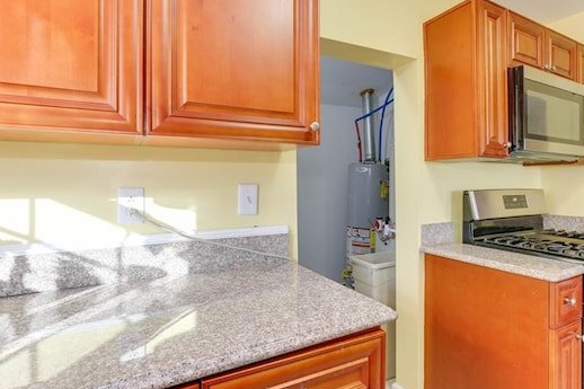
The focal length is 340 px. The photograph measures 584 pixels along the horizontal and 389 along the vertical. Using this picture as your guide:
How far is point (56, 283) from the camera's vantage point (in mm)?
1102

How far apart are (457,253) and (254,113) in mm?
1197

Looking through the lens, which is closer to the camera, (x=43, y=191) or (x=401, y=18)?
(x=43, y=191)

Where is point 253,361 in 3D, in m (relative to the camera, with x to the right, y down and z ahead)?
(-0.08, 0.34, 0.72)

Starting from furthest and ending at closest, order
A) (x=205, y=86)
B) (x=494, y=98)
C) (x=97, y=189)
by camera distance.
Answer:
(x=494, y=98) → (x=97, y=189) → (x=205, y=86)

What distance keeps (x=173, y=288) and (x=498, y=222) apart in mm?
1716

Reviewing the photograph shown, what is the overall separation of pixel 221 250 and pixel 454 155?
1.18 m

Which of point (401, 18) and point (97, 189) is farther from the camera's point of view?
point (401, 18)

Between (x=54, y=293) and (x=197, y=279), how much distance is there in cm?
41

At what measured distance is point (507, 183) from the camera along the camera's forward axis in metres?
2.09

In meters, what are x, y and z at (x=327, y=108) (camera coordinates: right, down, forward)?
(0.40, -0.95, 3.74)

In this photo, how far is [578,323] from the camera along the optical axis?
1.35 m

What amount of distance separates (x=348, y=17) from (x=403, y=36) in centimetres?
35

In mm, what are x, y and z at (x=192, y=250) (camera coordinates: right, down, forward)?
(-361, 204, 1274)

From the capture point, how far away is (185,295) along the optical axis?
1036mm

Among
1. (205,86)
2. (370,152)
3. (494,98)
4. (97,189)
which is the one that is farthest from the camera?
(370,152)

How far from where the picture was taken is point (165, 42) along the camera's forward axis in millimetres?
914

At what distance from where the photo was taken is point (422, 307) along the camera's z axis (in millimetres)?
1834

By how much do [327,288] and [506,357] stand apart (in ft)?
3.11

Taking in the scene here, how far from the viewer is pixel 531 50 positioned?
164cm

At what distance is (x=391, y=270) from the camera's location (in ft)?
7.32

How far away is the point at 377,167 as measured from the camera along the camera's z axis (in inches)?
127

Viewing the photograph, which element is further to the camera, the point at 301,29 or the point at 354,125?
the point at 354,125
